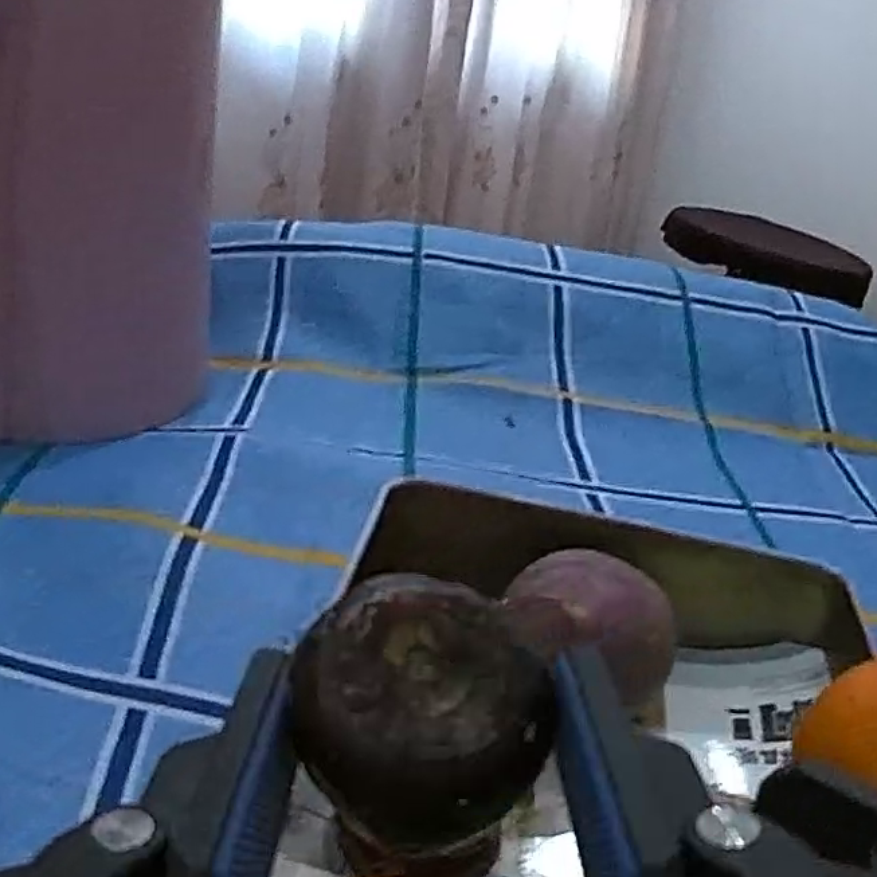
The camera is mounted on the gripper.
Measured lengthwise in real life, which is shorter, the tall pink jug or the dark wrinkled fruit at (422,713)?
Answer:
The dark wrinkled fruit.
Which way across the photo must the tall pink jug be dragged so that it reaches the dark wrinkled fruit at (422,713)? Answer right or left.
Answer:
Right.
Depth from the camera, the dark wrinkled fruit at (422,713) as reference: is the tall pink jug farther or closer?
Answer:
Farther.
